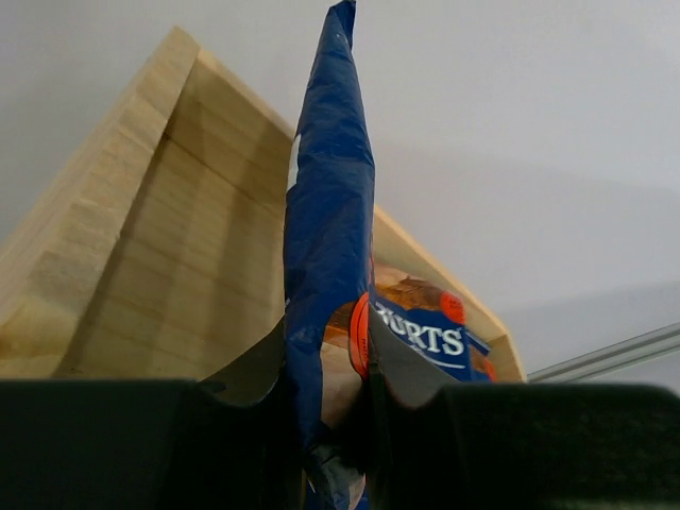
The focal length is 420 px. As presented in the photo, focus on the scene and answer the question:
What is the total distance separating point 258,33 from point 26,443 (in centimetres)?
36.0

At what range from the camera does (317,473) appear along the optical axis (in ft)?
0.299

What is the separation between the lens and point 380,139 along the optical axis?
15.93 inches

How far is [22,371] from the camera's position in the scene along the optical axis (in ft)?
0.300

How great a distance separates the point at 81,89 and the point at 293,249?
361 mm

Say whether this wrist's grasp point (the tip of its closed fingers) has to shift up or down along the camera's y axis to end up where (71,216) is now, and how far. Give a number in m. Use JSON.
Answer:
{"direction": "up", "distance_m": 0.031}

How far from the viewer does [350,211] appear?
0.111m

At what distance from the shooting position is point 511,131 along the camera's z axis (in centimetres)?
40.3

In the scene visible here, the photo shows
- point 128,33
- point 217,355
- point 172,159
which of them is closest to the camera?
point 217,355

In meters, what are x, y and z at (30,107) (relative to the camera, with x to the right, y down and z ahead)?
(-0.280, -0.136, 0.369)

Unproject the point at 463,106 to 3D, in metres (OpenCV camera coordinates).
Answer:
(0.114, -0.142, 0.384)

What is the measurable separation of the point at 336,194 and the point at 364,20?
0.282 meters

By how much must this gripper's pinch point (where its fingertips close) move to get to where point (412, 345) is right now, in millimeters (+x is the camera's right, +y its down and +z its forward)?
(48, 37, 117)

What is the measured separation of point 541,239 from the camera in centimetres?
51.5

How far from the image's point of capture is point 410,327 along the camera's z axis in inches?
10.97

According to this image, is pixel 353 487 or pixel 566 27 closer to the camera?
pixel 353 487

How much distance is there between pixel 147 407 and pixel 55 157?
0.473 m

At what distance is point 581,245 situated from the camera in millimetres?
527

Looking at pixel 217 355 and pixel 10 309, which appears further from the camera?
pixel 217 355

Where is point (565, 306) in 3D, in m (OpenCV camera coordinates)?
(0.339, 0.072, 0.622)

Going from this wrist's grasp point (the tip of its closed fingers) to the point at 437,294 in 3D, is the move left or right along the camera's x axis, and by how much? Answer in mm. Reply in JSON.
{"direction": "right", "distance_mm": 72}

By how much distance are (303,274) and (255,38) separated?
11.77 inches

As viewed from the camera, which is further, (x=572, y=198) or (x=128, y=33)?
(x=572, y=198)

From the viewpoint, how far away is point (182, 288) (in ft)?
0.633

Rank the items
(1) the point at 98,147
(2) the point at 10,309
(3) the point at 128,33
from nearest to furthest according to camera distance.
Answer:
1. (2) the point at 10,309
2. (1) the point at 98,147
3. (3) the point at 128,33

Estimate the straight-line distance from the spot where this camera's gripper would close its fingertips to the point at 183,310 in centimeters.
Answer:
8.0

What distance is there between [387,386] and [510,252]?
1.643ft
